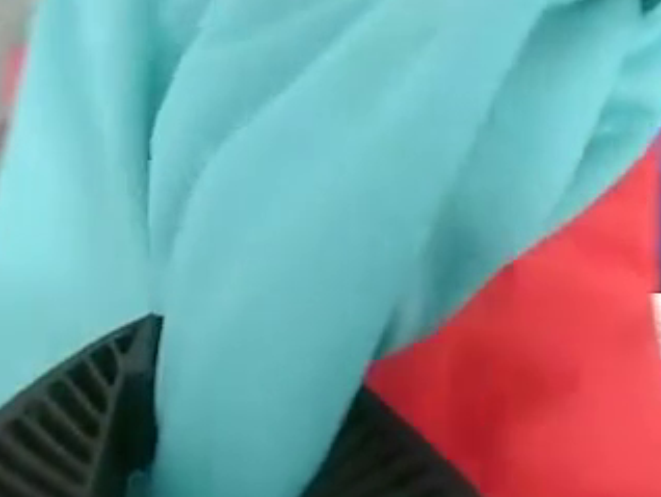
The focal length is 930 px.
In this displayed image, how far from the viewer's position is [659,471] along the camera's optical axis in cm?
18.0

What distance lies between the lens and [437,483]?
10.1cm

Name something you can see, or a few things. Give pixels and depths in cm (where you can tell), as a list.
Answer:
- teal shirt (289,132)
- red shirt (539,383): 18.4 cm

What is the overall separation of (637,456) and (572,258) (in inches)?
1.50

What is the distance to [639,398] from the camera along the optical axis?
18.3 centimetres

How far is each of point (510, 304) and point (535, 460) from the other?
1.15 inches

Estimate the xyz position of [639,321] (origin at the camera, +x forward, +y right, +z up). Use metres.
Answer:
(0.187, 0.059, -0.014)

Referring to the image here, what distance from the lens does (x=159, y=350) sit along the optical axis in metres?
0.125

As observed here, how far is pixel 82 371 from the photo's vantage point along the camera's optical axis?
0.120 meters

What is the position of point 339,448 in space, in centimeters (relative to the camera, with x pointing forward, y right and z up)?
(10.8, 0.1, -2.3)

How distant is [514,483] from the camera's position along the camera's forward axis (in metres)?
0.181

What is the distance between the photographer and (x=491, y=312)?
0.612ft

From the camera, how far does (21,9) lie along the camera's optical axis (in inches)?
10.23
